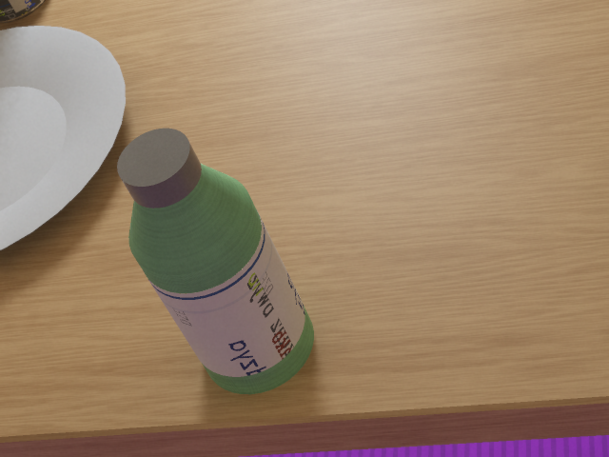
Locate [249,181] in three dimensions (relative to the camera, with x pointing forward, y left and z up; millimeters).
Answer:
(649, 28, 24)

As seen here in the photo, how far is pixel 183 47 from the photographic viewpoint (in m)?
0.73

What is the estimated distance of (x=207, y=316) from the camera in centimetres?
51.8

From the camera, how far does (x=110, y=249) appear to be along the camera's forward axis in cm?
64.6

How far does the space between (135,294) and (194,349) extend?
81mm

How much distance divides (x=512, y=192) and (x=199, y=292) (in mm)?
171

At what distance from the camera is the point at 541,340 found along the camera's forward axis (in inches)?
21.17

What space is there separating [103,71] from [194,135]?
0.252 feet

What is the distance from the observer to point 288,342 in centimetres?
55.0

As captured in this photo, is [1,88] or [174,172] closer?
[174,172]

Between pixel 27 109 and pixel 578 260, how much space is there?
1.127 ft

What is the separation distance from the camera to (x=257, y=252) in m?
0.51

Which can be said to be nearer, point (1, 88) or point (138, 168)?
point (138, 168)

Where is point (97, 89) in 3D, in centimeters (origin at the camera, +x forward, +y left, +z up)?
(71.3, 11.8, 7.9)

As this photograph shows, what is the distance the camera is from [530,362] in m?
0.53

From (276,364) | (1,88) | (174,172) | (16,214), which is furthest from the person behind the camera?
(1,88)

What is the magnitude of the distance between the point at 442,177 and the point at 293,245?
80mm

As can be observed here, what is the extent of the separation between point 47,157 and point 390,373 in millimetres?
258

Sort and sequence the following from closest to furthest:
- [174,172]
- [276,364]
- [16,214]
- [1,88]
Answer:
1. [174,172]
2. [276,364]
3. [16,214]
4. [1,88]

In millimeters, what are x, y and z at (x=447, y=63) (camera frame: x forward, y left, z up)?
(662, -75, 87)

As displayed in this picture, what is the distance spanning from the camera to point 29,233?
2.131 ft

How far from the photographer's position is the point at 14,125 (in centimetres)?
72.7
